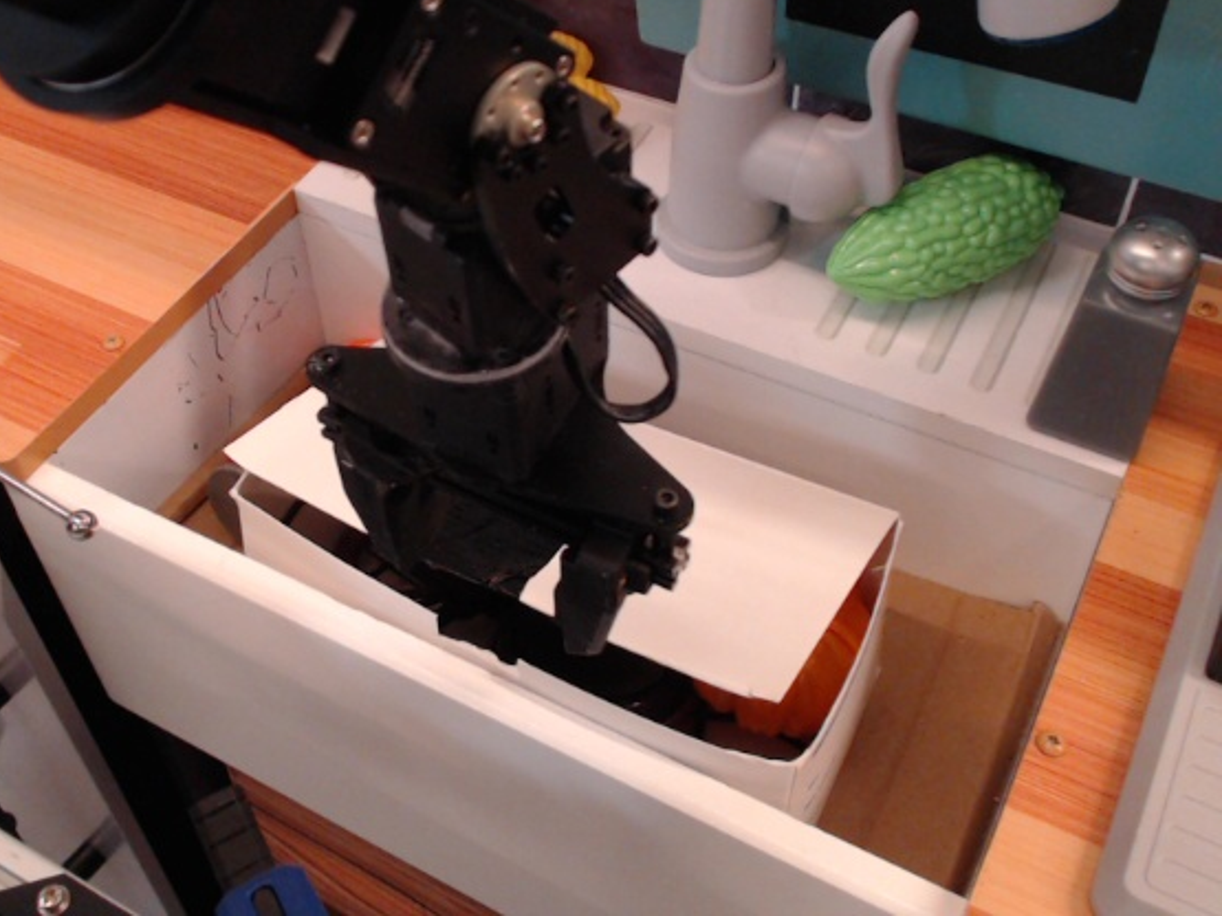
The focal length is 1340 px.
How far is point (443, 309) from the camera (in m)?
0.268
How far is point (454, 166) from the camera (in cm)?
22.1
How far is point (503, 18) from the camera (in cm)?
21.0
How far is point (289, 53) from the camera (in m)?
0.188
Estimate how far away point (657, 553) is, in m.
0.316
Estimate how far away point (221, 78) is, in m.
0.181
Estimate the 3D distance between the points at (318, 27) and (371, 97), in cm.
1.4
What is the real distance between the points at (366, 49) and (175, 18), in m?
0.046
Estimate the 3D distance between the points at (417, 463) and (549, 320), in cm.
8.8
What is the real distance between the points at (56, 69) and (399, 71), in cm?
5.5
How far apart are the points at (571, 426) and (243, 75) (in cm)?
15.3
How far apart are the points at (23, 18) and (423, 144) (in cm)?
7.4
